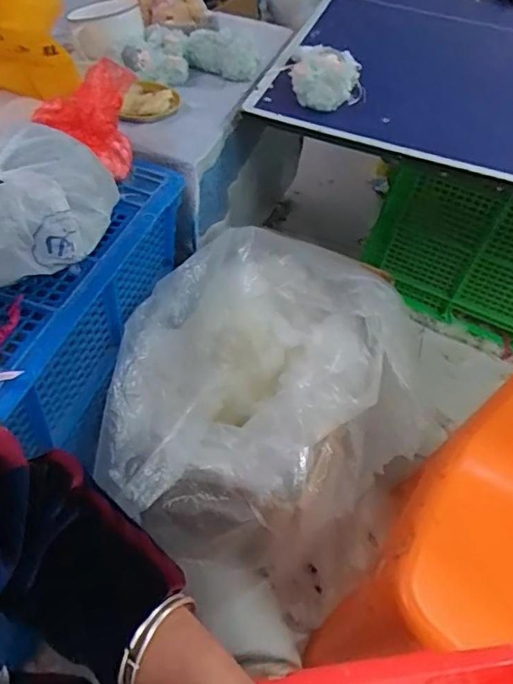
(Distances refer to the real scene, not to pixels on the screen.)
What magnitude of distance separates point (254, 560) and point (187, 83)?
32.50 inches

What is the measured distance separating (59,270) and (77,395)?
167 mm

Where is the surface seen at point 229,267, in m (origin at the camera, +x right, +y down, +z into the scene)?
(-0.041, -0.114, 0.799)

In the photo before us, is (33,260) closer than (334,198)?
Yes

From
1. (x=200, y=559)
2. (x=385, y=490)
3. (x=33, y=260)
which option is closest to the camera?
(x=33, y=260)

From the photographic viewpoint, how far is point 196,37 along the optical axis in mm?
948

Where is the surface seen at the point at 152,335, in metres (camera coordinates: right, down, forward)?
(-0.137, -0.009, 0.695)

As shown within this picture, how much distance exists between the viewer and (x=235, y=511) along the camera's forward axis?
0.704 meters

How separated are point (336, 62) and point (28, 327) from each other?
2.277ft

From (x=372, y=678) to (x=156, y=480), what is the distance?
33.6 cm

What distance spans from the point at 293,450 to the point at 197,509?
14.4 centimetres

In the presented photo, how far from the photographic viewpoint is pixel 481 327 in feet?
4.299

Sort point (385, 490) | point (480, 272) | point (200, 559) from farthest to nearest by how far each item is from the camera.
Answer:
point (480, 272) → point (385, 490) → point (200, 559)

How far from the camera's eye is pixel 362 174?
5.526 ft

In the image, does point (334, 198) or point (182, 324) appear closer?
point (182, 324)

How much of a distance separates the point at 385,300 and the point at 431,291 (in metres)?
0.489

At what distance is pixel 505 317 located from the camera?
4.216 feet

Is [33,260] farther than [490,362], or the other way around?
[490,362]

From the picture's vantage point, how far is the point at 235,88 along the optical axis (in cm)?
94.5

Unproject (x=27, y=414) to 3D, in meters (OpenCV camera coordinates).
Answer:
(-0.244, 0.077, 0.560)

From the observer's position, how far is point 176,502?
2.261 ft

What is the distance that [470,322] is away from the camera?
131.7cm

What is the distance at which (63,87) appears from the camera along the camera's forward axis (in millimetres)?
825
